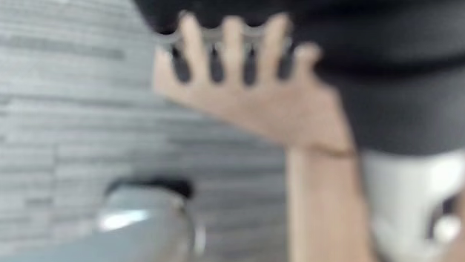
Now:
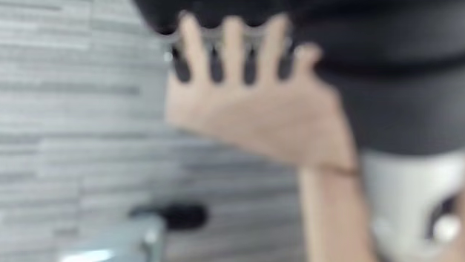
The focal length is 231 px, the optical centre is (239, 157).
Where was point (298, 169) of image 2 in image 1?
[287, 149]
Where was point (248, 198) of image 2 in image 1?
[234, 177]
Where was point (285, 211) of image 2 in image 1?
[271, 191]
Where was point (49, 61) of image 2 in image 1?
[22, 13]
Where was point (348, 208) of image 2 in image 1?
[332, 191]
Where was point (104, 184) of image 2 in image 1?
[83, 153]
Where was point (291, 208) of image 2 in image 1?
[277, 188]
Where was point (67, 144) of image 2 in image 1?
[41, 107]
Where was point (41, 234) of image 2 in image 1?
[12, 202]
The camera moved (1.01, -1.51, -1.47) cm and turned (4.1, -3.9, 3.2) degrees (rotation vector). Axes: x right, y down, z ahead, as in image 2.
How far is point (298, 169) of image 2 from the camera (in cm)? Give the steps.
Match in image 1: (287, 149)
Lens distortion: small
Corrected for the turn = (287, 149) rotated by (-4.1, 3.9, -3.2) degrees = (304, 162)
Disparity in y = 162 - 169 = -7 px, too small to triangulate
Depth by eye ≈ 68.2 cm
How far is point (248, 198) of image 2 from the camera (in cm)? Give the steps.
Match in image 1: (234, 177)
Lens distortion: small
Corrected for the turn = (234, 177) rotated by (-4.1, 3.9, -3.2) degrees = (251, 194)
Disparity in y = 194 - 198 = -4 px, too small to triangulate
Depth by eye ≈ 61.7 cm
